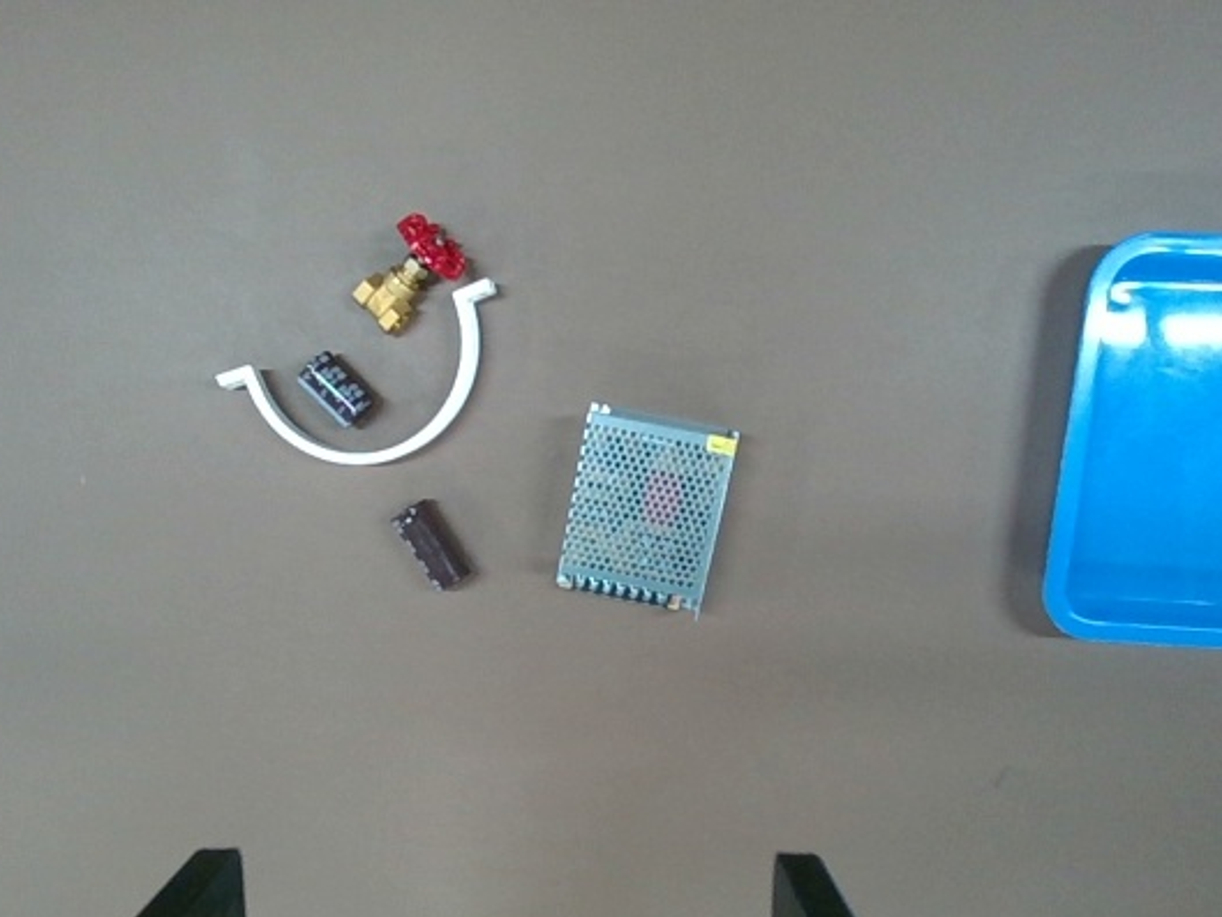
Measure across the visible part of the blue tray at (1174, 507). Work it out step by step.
True size ≈ 26.3 cm
Opposite edges: (1168, 644), (1184, 237)
Apparent size = √((1184 - 1168)² + (644 - 237)²) = 407 px
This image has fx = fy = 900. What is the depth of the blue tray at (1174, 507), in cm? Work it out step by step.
Depth = focal length · true size / apparent size = 900 · 26.3 / 407 = 58.2 cm
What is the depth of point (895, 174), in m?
0.59
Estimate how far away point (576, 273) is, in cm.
60.7
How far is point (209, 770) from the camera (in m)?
0.68
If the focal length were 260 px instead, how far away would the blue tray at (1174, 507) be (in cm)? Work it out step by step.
Depth = focal length · true size / apparent size = 260 · 26.3 / 407 = 16.8 cm
